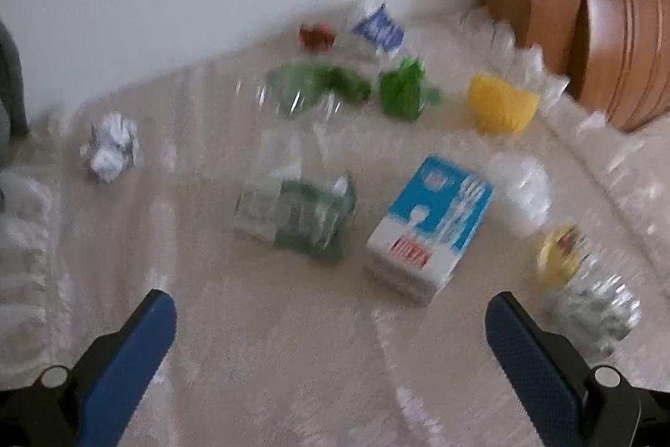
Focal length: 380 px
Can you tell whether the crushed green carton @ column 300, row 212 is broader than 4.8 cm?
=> yes
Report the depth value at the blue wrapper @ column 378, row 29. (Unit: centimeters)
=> 44.3
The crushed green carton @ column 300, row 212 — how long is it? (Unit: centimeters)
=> 8.7
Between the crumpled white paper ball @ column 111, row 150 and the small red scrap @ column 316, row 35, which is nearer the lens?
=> crumpled white paper ball
